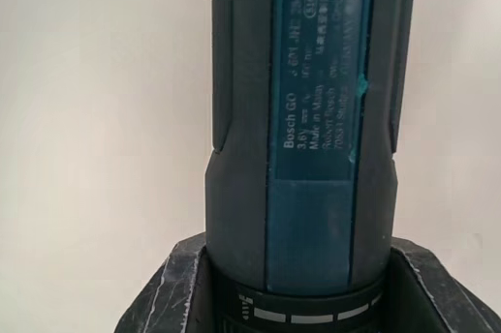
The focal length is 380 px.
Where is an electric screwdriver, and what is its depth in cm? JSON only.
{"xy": [309, 43], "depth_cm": 5.9}
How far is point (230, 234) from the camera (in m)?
0.07
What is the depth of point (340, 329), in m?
0.07
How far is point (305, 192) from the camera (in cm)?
6.4
